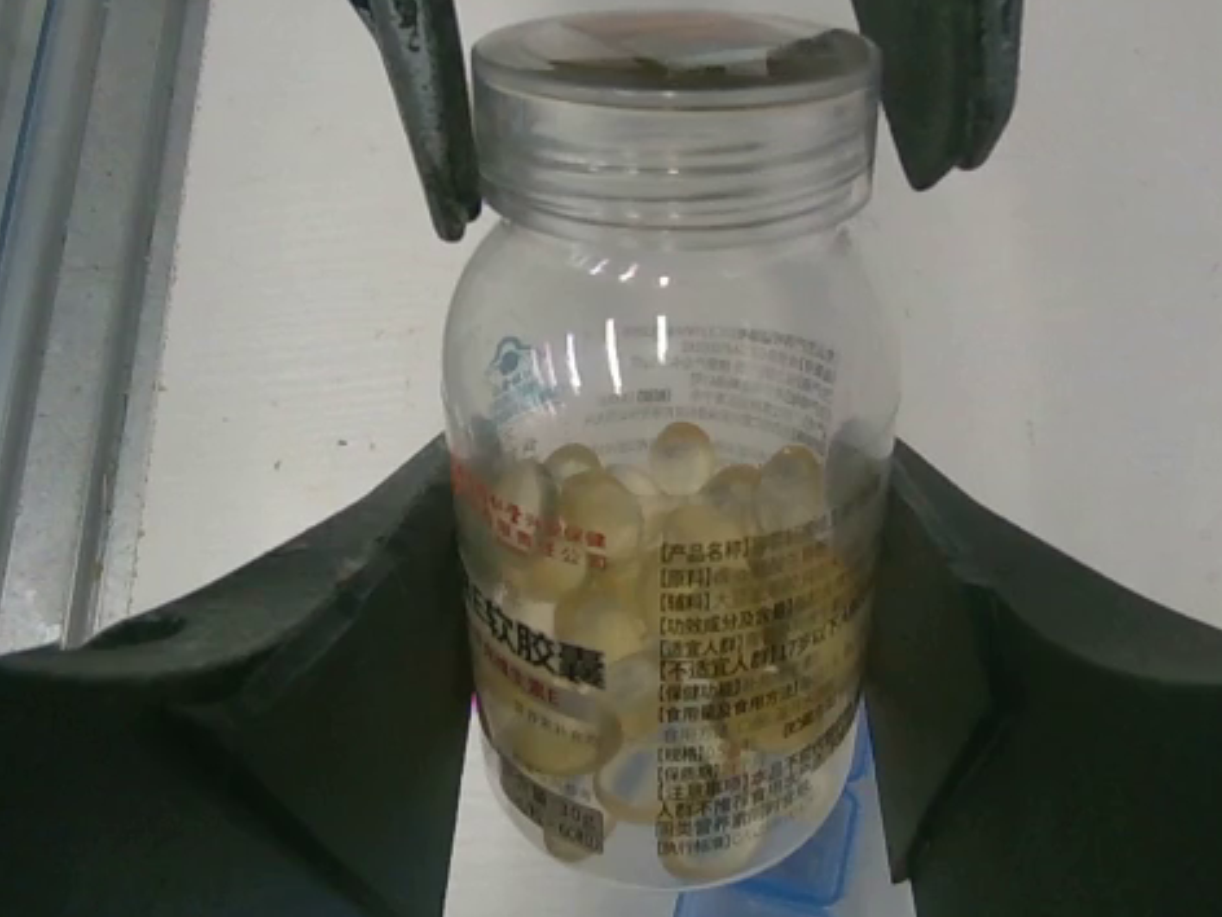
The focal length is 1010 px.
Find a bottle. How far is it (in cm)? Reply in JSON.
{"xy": [669, 350], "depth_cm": 9.7}
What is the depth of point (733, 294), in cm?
9.7
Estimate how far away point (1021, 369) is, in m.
0.308
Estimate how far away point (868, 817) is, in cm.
26.6
